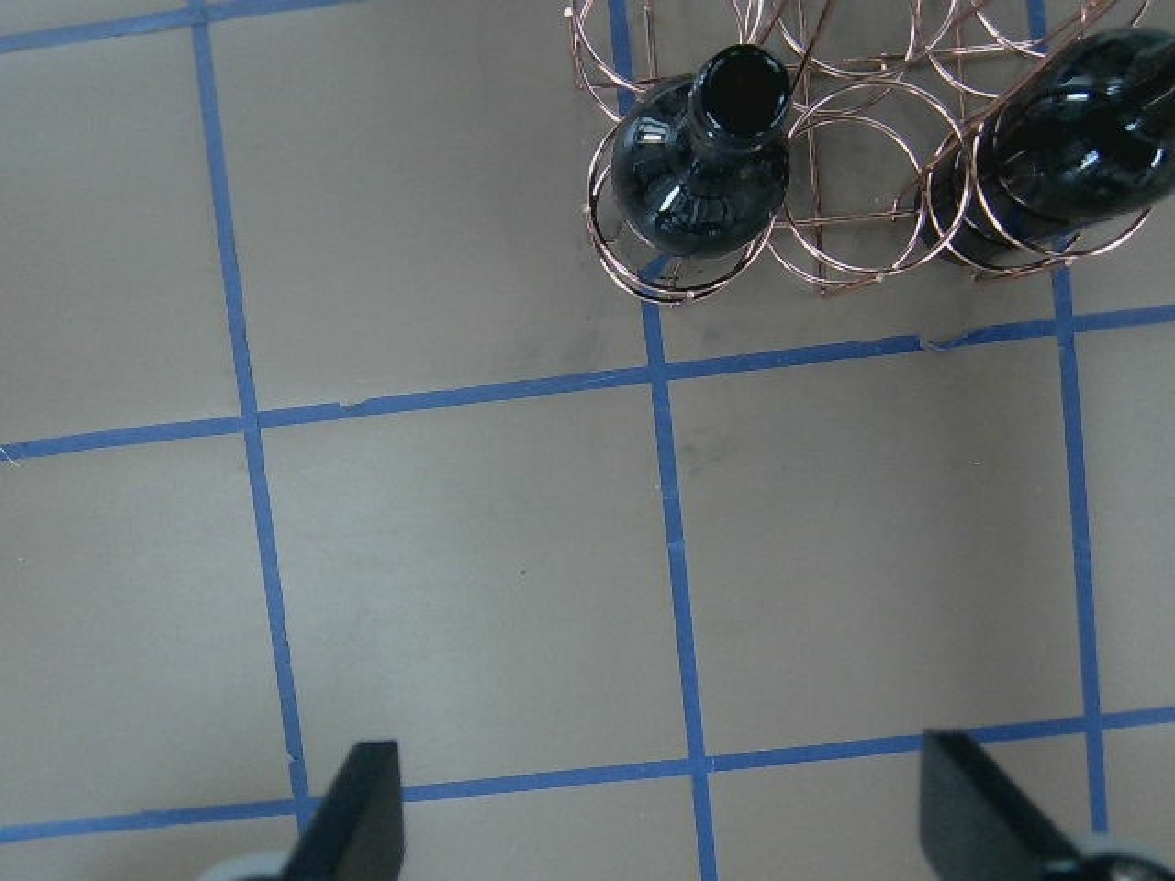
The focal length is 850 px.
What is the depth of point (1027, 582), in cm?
50.7
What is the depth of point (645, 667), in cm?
51.6
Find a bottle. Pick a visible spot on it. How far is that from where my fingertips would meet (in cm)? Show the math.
Where the fingertips would meet: pixel (654, 747), depth: about 16.0 cm
Bottle: pixel (674, 200), depth: about 31.9 cm
Forward = object depth - fingertip depth = 31.9 - 16.0 = 15.9 cm
Right of the fingertips: about 1.9 cm
Down from the fingertips: about -14.7 cm
Distance = sqrt(forward^2 + right^2 + down^2) = sqrt(15.9^2 + 1.9^2 + (-14.7)^2) = 21.7 cm
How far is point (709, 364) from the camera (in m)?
0.50
